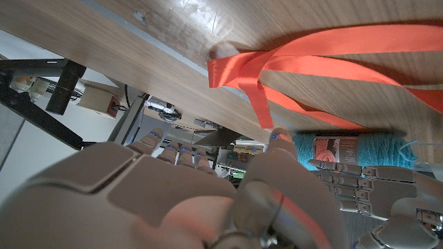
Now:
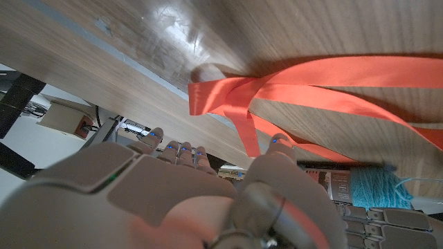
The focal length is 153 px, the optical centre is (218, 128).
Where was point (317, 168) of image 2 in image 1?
[326, 136]
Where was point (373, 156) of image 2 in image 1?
[381, 122]
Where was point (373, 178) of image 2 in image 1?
[380, 143]
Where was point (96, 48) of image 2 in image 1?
[132, 35]
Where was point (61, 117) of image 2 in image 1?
[94, 99]
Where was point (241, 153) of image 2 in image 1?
[254, 125]
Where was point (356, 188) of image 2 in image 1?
[362, 152]
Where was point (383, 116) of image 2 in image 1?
[382, 80]
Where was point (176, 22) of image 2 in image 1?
[198, 9]
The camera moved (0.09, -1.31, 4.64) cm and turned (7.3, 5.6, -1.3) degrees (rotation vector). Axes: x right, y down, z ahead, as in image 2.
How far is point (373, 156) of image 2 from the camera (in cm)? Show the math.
Same point in image 1: (381, 122)
Lens distortion: small
Without the rotation = (381, 122) rotated by (-7.3, -5.6, 1.3) degrees = (352, 144)
Disparity in x = 352 − 373 = -21 px
Pixels from centre = 352 − 218 = 134 px
Depth = (focal length × move right − pixels from centre × move ahead) ÷ disparity = (153 × 0.09 − 134 × 4.64) ÷ (-21) = (13.77 − 621.76) ÷ (-21) = -607.99 ÷ (-21) = 29.0 cm
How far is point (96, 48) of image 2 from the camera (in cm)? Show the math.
Same point in image 1: (132, 35)
Lens distortion: small, but non-square pixels can throw off triangulation
Estimated depth ≈ 19.8 cm
